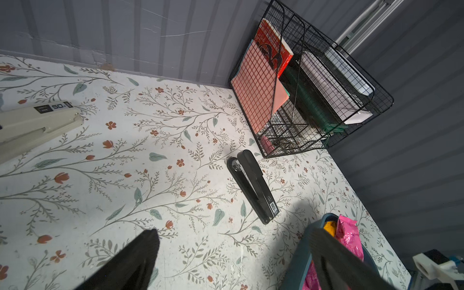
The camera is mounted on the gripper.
Query: How much further along its pointing direction must the tool tip go to reach the level of the black stapler seen at x=243, y=167 (cm)?
Result: About 23.2 cm
Query: How far should the hand move laterally to line up with the black stapler seen at x=243, y=167 (cm)?
Result: 2.7 cm right
